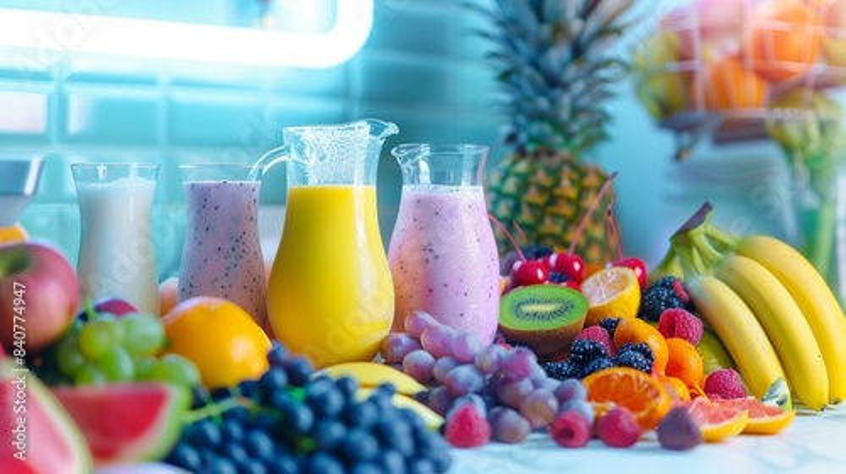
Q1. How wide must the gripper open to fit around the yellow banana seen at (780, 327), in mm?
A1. 32 millimeters

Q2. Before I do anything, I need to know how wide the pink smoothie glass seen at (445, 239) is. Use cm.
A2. Maybe 8.0 centimeters.

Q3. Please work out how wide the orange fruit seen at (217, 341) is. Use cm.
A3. Around 7.3 centimeters across.

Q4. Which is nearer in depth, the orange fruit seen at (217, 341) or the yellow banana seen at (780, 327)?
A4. I'd say the orange fruit.

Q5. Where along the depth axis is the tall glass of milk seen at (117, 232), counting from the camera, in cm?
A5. Roughly 109.4 centimeters from the viewpoint.

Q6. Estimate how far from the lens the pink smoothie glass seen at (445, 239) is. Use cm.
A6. Approximately 112.3 centimeters.

